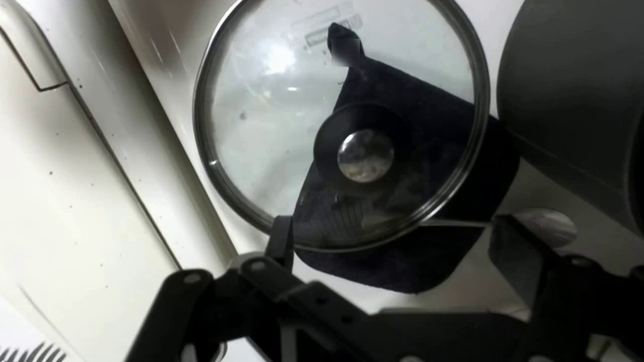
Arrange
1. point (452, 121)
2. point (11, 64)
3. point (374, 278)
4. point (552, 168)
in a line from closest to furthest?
point (11, 64), point (552, 168), point (452, 121), point (374, 278)

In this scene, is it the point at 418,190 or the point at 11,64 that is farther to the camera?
the point at 418,190

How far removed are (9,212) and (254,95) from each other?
0.558 ft

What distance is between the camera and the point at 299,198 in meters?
0.27

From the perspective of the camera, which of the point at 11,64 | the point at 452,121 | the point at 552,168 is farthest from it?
the point at 452,121

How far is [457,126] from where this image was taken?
25.5 cm

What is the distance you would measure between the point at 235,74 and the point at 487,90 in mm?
165

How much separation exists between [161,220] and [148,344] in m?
0.19

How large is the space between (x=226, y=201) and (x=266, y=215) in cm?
3.1

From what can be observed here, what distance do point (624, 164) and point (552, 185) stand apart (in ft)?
0.50

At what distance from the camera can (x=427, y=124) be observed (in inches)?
9.88

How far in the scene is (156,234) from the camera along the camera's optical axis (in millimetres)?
262

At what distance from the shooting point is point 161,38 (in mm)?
211

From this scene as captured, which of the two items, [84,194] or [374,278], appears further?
[374,278]

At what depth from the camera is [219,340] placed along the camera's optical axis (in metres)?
0.11

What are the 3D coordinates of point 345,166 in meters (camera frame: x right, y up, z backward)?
(0.014, 0.012, -0.256)

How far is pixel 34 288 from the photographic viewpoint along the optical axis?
26.2cm

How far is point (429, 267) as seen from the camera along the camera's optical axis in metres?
0.31

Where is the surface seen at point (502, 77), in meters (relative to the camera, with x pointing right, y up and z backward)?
(0.119, 0.071, -0.248)

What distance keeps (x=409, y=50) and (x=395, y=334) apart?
196mm

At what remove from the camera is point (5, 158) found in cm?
21.5

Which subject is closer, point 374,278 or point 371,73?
point 371,73

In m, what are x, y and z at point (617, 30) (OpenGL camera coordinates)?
(0.134, 0.070, -0.169)
